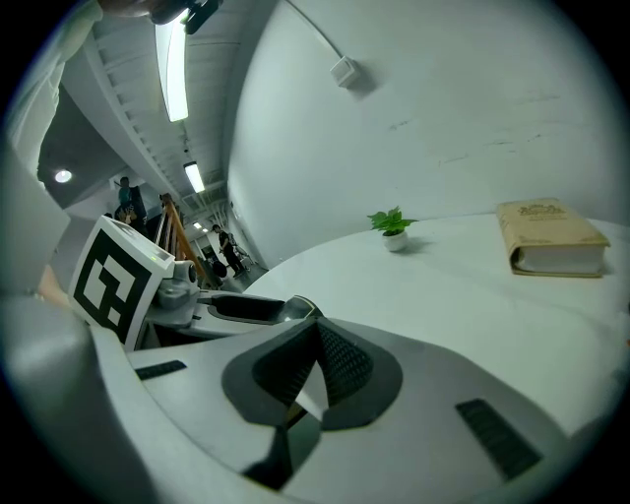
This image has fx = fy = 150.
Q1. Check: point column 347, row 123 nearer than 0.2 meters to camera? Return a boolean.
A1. false

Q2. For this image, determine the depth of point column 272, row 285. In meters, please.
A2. 0.478 meters

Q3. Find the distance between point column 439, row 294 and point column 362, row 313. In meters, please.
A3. 0.118 meters

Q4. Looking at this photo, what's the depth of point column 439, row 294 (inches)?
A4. 6.8 inches

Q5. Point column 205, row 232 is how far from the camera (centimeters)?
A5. 431.0 centimeters

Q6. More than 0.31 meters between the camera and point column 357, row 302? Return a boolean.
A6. false

